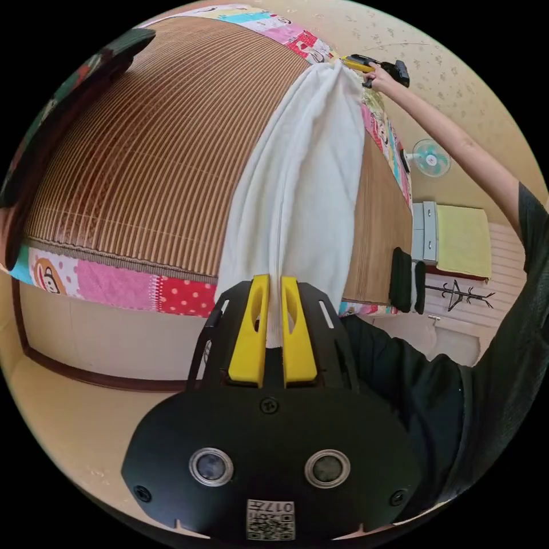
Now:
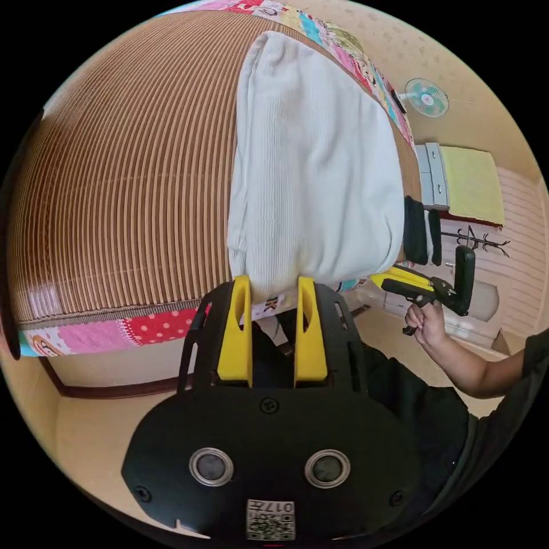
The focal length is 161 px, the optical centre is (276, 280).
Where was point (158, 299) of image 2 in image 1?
[201, 265]
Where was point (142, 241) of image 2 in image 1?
[207, 215]
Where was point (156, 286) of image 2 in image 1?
[204, 254]
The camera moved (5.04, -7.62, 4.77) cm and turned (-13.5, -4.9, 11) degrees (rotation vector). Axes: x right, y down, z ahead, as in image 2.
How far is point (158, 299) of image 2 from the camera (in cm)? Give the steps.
Match in image 1: (201, 265)
Lens distortion: too large to triangulate
Depth ~ 16.7 cm
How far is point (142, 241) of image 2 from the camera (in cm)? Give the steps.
Match in image 1: (207, 215)
Lens distortion: too large to triangulate
Depth ~ 14.3 cm
